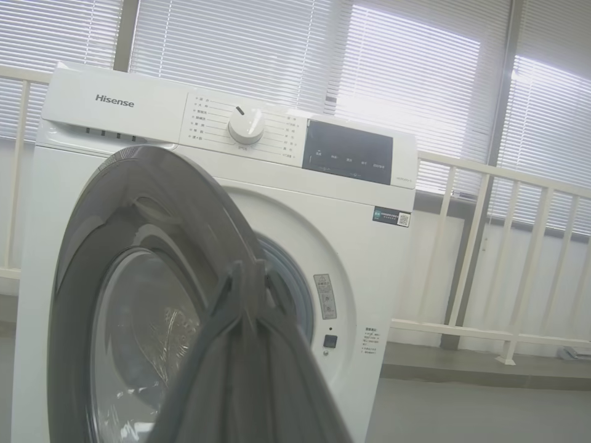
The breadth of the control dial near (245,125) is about 5.2 cm.
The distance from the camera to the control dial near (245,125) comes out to 45.0 cm.
